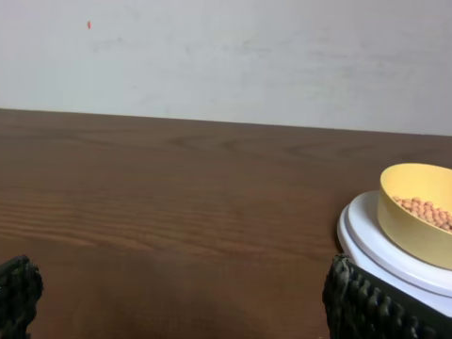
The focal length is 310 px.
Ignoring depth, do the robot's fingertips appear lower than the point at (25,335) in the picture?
No
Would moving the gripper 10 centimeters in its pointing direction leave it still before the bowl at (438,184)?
Yes
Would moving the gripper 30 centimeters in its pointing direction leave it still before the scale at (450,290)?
No
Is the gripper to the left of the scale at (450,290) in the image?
Yes
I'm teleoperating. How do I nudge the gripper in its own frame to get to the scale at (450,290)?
22.3 centimeters right, 13.1 centimeters down, 11.4 centimeters forward
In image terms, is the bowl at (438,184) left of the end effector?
No
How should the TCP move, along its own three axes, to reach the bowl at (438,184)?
26.7 centimeters right, 8.2 centimeters down, 21.1 centimeters forward
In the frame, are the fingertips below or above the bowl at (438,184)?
Below
